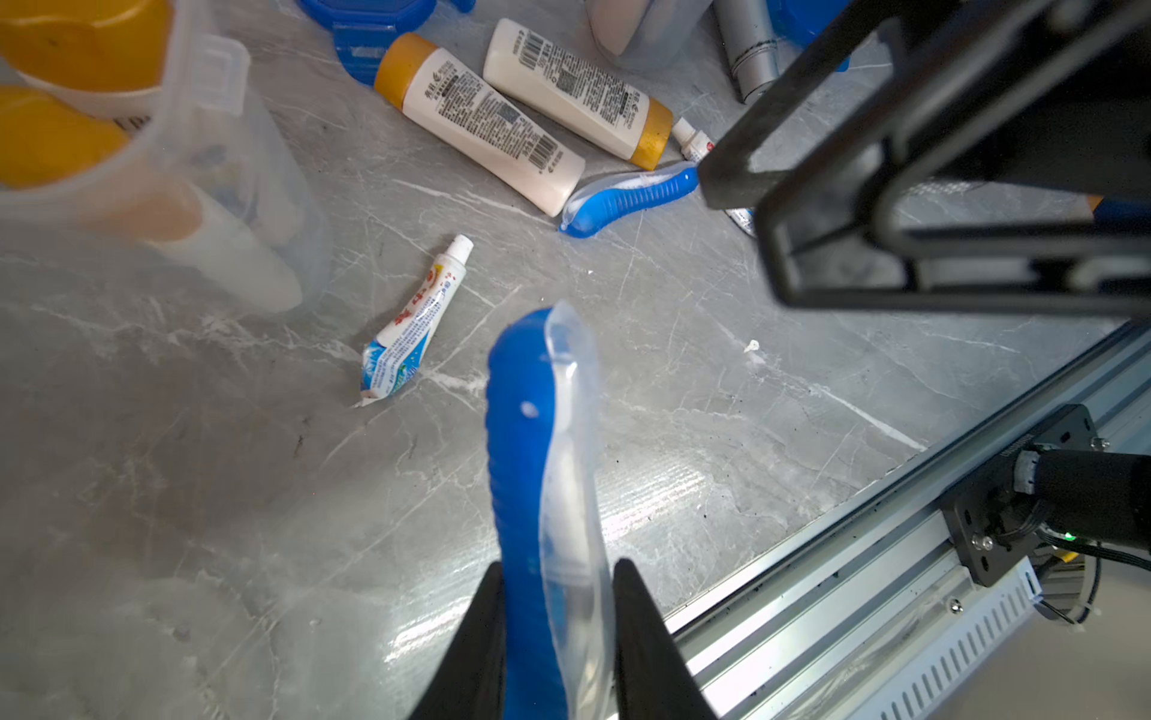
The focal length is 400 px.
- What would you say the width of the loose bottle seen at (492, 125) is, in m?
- About 0.037 meters across.
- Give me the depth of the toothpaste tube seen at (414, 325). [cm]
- I'd estimate 20.6 centimeters.
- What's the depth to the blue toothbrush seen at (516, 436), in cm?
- Around 6.4 centimeters.
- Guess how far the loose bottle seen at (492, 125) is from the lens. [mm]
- About 221 millimeters.
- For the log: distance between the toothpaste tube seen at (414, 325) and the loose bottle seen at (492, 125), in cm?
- Estimated: 11.1 centimeters.
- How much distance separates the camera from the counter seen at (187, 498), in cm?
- 18.6 centimeters from the camera.
